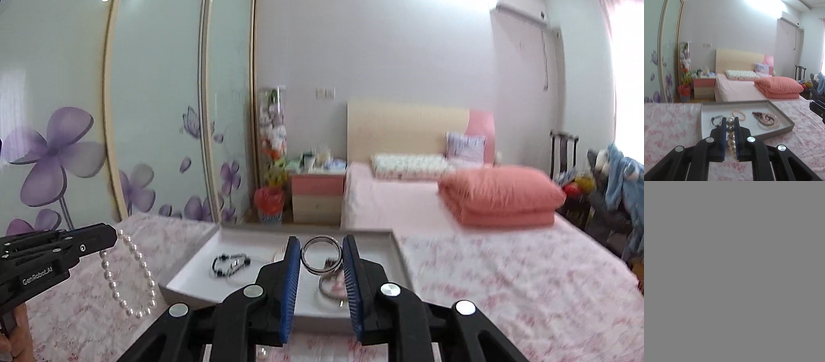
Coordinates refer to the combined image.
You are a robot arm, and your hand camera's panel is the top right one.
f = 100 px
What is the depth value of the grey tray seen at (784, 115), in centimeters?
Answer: approximately 36.7cm
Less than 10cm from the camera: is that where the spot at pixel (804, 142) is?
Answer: no
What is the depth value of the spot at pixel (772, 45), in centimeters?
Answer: approximately 232.6cm
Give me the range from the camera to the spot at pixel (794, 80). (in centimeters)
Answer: approximately 144.3cm
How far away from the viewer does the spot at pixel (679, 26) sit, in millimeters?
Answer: approximately 1572mm
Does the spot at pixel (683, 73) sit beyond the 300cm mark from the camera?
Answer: no
